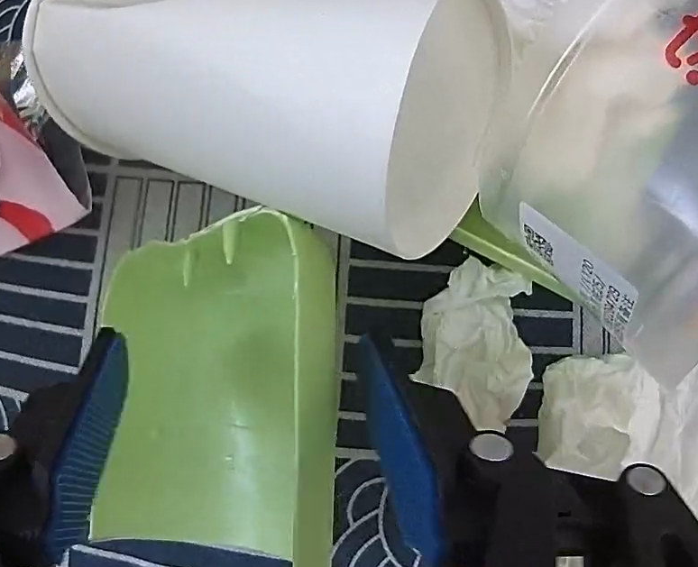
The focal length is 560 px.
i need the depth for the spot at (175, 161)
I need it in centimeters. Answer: 10.2 cm or so.
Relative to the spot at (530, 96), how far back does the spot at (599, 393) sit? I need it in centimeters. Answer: The gap is 5.6 cm.
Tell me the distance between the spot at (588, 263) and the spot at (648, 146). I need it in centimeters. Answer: Around 2.3 cm.
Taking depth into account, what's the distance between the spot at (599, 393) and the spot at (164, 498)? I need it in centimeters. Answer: About 12.1 cm, straight-line.
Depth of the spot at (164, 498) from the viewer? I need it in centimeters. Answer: I'd estimate 13.6 cm.
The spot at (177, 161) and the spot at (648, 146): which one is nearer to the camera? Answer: the spot at (648, 146)
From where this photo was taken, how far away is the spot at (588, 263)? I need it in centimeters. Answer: It's 9.1 cm away.
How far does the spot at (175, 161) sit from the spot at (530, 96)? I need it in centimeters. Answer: That's roughly 6.7 cm.
